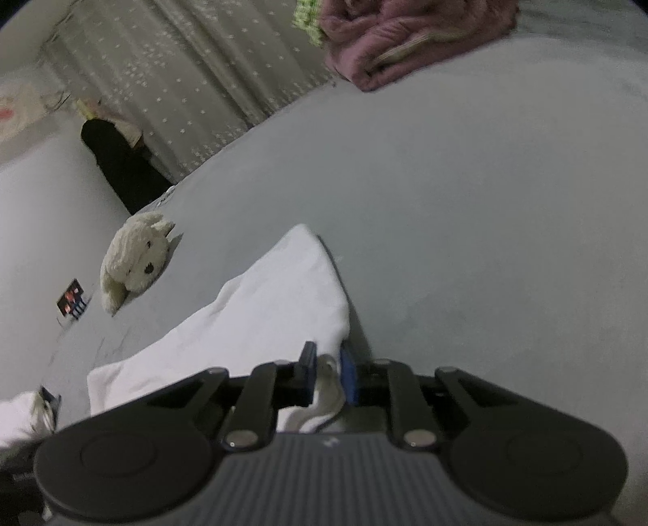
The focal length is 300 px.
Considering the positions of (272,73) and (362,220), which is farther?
(272,73)

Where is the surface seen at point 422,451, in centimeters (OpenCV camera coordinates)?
(1.9, 3.6, 5.2)

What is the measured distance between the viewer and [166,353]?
246mm

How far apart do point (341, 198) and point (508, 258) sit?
188 mm

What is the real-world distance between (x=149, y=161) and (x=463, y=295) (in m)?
3.014

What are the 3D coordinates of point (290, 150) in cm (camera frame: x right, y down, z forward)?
(-7.3, -24.4, 53.7)

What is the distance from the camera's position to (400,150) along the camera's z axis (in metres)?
0.305

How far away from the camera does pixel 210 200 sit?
625 millimetres

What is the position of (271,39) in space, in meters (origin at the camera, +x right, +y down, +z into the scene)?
(-0.430, -1.792, 1.699)

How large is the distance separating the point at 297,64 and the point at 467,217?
2.331 meters

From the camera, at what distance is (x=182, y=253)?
48.0 centimetres

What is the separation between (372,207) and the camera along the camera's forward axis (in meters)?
0.257

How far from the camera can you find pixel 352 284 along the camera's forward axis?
0.205 meters

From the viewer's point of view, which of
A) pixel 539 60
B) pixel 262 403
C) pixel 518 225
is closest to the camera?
pixel 262 403

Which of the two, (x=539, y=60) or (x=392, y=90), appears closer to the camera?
(x=539, y=60)

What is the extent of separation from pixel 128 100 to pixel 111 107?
222mm

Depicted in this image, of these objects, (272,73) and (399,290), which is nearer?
(399,290)

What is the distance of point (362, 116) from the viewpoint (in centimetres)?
46.6

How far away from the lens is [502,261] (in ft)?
0.495

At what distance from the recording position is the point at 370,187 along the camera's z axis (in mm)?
282

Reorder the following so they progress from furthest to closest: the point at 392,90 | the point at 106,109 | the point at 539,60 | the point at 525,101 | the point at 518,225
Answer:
the point at 106,109 → the point at 392,90 → the point at 539,60 → the point at 525,101 → the point at 518,225

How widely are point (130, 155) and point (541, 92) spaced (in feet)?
9.529

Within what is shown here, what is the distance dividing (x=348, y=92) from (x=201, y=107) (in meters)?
1.926
